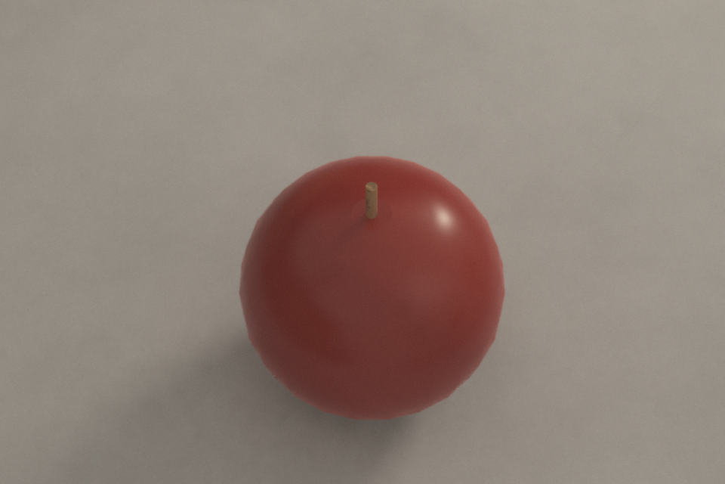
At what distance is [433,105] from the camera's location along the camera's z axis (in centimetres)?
35.1

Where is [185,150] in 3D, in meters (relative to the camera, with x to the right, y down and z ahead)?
(-0.054, -0.028, 0.341)

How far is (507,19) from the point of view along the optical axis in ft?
1.224

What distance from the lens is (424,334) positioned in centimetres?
24.8

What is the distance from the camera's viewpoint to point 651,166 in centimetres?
33.6

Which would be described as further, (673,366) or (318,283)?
(673,366)

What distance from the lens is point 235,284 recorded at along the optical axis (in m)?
0.313

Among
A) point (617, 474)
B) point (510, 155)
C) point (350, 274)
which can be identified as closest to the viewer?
point (350, 274)

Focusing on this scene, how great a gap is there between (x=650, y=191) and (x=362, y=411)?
0.403 ft

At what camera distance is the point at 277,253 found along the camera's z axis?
0.835ft

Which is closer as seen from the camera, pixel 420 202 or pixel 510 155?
pixel 420 202

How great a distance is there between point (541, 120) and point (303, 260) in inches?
4.96

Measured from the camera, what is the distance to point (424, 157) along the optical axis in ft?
1.112

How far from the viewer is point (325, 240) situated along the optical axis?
0.250m

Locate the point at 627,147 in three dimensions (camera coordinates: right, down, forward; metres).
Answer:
(0.081, -0.029, 0.340)

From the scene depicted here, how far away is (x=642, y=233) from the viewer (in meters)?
0.322

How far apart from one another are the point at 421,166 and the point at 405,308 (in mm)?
43

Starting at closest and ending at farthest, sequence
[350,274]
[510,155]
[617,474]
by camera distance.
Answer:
[350,274], [617,474], [510,155]

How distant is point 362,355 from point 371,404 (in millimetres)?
16

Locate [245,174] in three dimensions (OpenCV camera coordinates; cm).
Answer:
(-3.5, -2.0, 33.6)

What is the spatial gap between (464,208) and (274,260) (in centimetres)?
4.6

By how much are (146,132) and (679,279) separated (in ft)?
0.541
